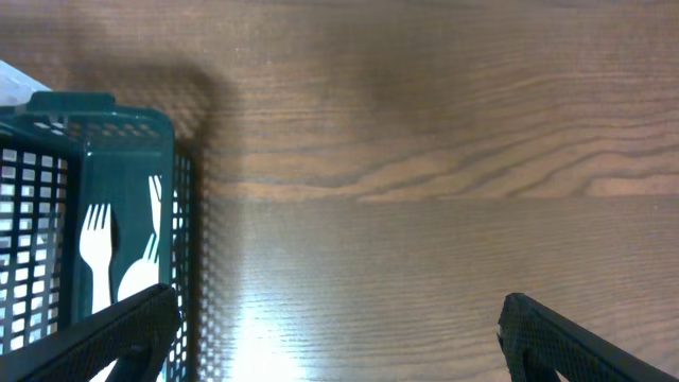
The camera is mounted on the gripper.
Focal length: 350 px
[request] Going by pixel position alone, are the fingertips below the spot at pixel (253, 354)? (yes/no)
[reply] No.
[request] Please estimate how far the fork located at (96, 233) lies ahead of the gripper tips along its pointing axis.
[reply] About 18.1 centimeters, forward only.
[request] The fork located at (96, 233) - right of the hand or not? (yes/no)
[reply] no
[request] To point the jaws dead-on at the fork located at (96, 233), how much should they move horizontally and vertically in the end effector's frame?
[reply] It's 21.0 centimeters to the left and 8.7 centimeters down.
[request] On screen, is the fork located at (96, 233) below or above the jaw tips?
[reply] The fork located at (96, 233) appears above the jaw tips in the picture.
